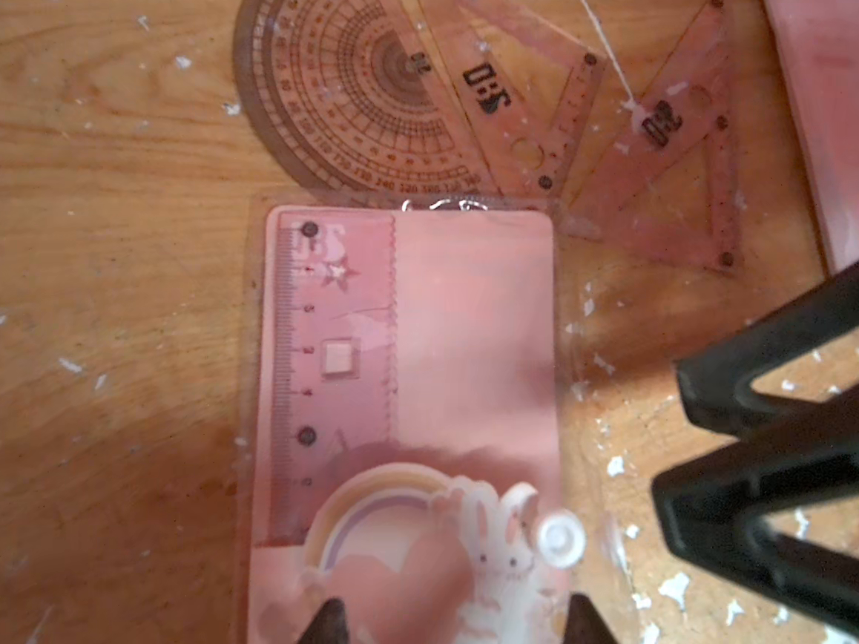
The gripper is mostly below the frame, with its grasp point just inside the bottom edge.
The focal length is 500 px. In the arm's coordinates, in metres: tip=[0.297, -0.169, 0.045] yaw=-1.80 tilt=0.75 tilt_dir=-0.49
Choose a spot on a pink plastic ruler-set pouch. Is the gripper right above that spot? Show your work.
Pink plastic ruler-set pouch: pixel (407, 484)
Where the gripper would land: (422, 588)
Error right in the image ≈ -0.006 m
Error up in the image ≈ 0.024 m
Image right, in the arm's axes = (cos(yaw), sin(yaw)) = (cos(-1.80), sin(-1.80)) = (-0.227, -0.974)
Image up, in the arm's axes = (-sin(yaw), cos(yaw)) = (0.974, -0.227)
Move = error right × image right + error up × image up = -0.006 × (-0.227, -0.974) + 0.024 × (0.974, -0.227) = (0.025, 0.000) m
Goal = tip + move = (0.297, -0.169) + (0.025, 0.000) = (0.322, -0.169) m
Length of the move = √(0.025² + 0.000²) = 0.025 m
Lined up (within 0.02 m)? 0.025 ≥ 0.02, so no
